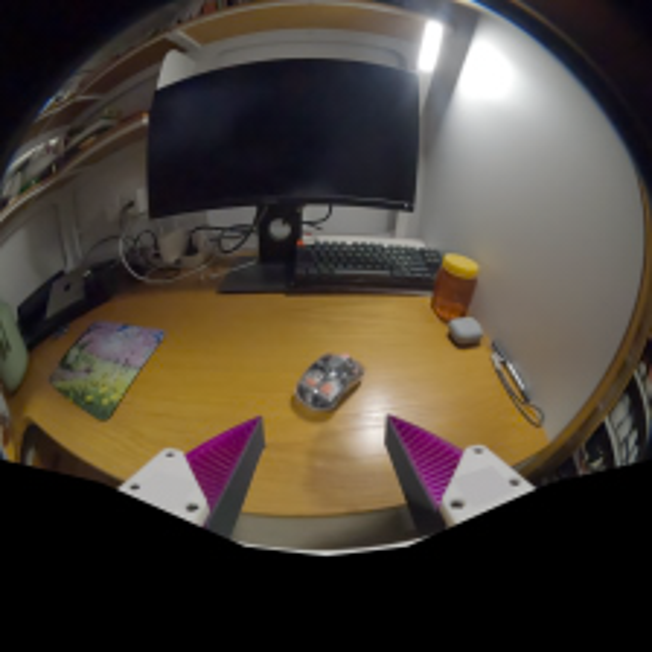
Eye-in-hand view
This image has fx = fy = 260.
Q1. The mouse at (330, 379) less wide than 4 centimetres? (yes/no)
A1. No

Q2. Work out whether the keyboard at (388, 269) or the mouse at (330, 379) is the more distant one.
A2. The keyboard

Q3. Using depth, how far is the mouse at (330, 379) from the keyboard at (388, 269)? Answer in cm. No need to be exact. Don't use digits.
A3. Thirty-one centimetres

